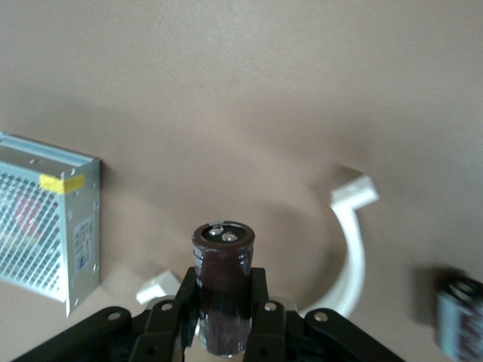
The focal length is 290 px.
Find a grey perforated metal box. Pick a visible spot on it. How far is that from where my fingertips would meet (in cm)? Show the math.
Where the fingertips would meet: at (225, 294), depth ≈ 16.4 cm
Grey perforated metal box: at (46, 215), depth ≈ 20.9 cm
Forward = object depth - fingertip depth = 20.9 - 16.4 = 4.5 cm
Right of the fingertips ≈ -13.2 cm
Down from the fingertips ≈ -4.0 cm
Straight-line distance = √(forward² + right² + down²) = √(4.5² + (-13.2)² + (-4.0)²) = 14.5 cm
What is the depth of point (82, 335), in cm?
9.8
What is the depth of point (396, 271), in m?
0.205
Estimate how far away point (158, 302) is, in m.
0.121
